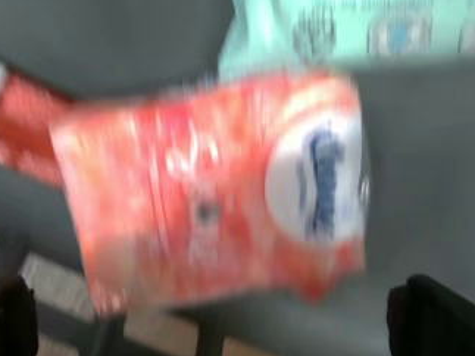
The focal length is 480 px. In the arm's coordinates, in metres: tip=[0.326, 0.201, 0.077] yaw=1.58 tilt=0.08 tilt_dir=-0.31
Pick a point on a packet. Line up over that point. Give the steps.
Packet: at (215, 175)
Where the gripper would land: (218, 217)
Gap right in the image ≈ -0.001 m
Gap up in the image ≈ 0.010 m
Image right, in the arm's axes = (cos(yaw), sin(yaw)) = (cos(1.58), sin(1.58)) = (-0.009, 1.000)
Image up, in the arm's axes = (-sin(yaw), cos(yaw)) = (-1.000, -0.009)
Move = gap right × image right + gap up × image up = -0.001 × (-0.009, 1.000) + 0.010 × (-1.000, -0.009) = (-0.010, -0.001) m
New position = tip + move = (0.326, 0.201) + (-0.010, -0.001) = (0.316, 0.200) m
Distance to move = √((-0.010)² + (-0.001)²) = 0.010 m
Lined up before moving (within 0.02 m)? 0.010 < 0.02, so yes
